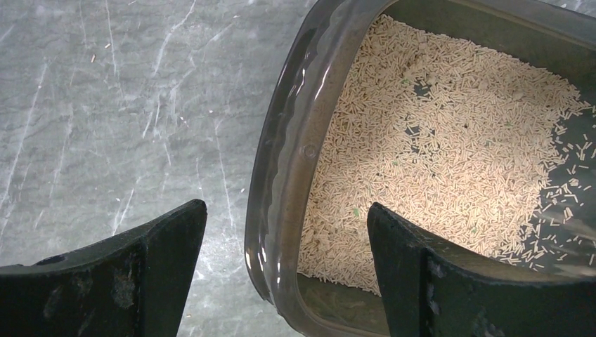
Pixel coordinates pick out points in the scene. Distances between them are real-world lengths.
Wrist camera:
Distance of the spot at pixel <109, 216> relative to the spot at pixel <130, 27>? Answer in a sentence.
The spot at pixel <130, 27> and the spot at pixel <109, 216> sit about 17.0cm from each other.
Distance of the spot at pixel <280, 244> relative to the spot at pixel <418, 37>? Answer in a sentence.
The spot at pixel <418, 37> and the spot at pixel <280, 244> sit about 19.3cm from each other.
Distance of the spot at pixel <505, 243> relative to the spot at pixel <396, 254>? Answer in a sentence.
The spot at pixel <396, 254> and the spot at pixel <505, 243> sit about 24.0cm from each other.
Is the spot at pixel <418, 37> farther from the camera than the spot at pixel <576, 38>? Write 1 for yes and 0 for no.
1
Range to the spot at pixel <396, 254>? Answer in a sentence.
The spot at pixel <396, 254> lies at roughly 10.5cm from the camera.
